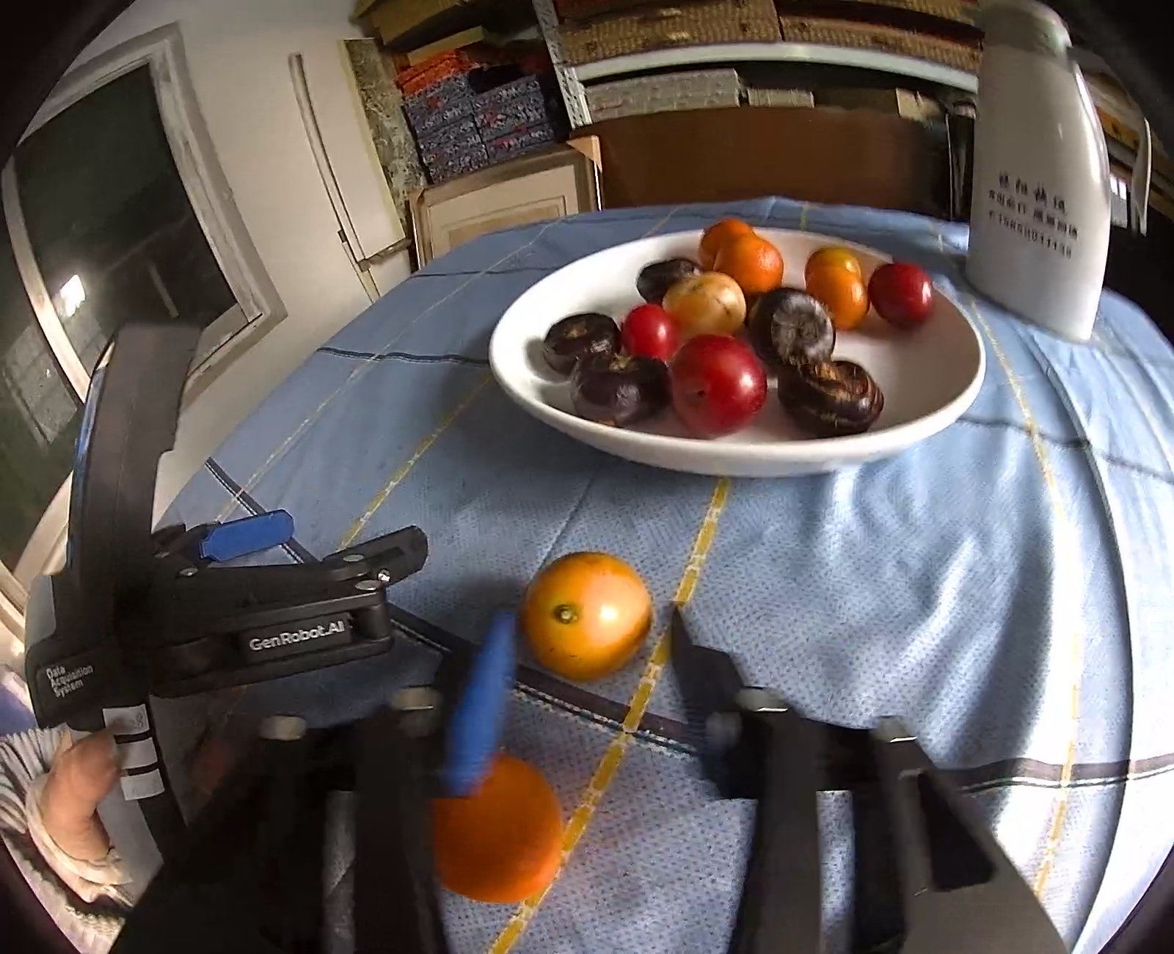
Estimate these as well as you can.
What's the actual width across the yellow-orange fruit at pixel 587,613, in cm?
Maybe 3.4 centimeters.
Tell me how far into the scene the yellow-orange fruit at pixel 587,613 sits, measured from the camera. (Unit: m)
The camera is 0.110 meters from the yellow-orange fruit at pixel 587,613.
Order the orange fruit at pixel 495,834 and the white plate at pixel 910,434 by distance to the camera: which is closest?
Pretty sure it's the orange fruit.
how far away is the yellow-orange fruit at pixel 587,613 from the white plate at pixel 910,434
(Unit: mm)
Straight line: 113 millimeters.
